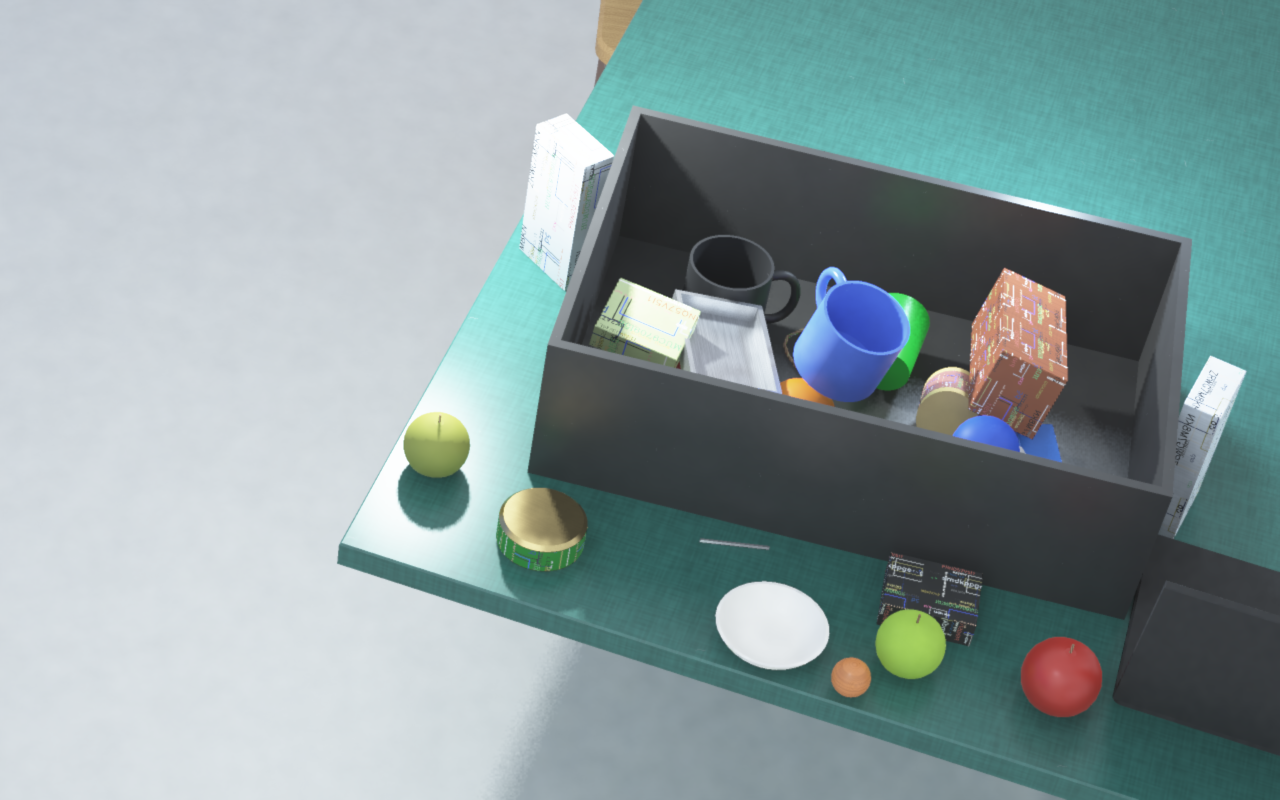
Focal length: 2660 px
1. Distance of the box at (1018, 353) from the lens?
2.57 m
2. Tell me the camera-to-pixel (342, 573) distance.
3.45 m
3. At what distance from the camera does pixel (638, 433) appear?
2.56 m
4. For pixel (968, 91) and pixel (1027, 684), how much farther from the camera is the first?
0.75 m
